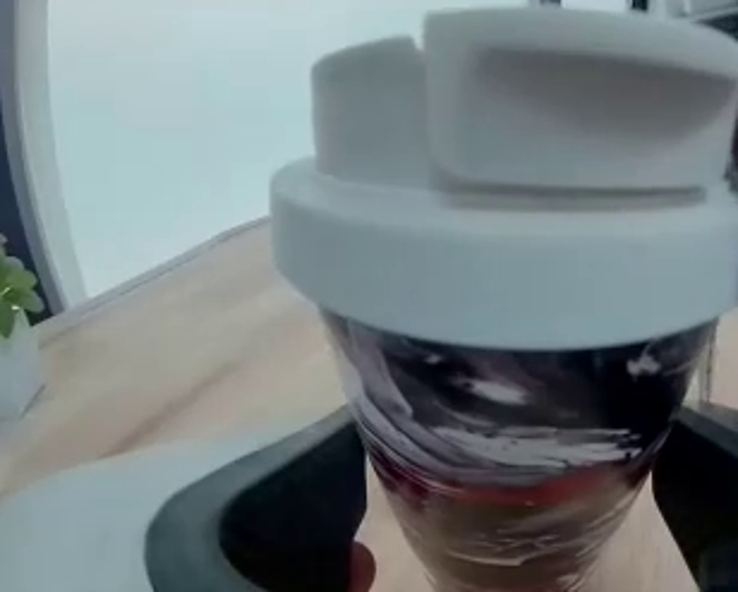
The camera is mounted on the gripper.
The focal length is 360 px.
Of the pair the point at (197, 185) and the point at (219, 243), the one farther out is the point at (197, 185).
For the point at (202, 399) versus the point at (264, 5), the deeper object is the point at (264, 5).
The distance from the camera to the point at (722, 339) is 22.5 cm.
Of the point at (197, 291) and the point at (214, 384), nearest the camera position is the point at (214, 384).
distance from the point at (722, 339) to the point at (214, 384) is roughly 43.4 cm
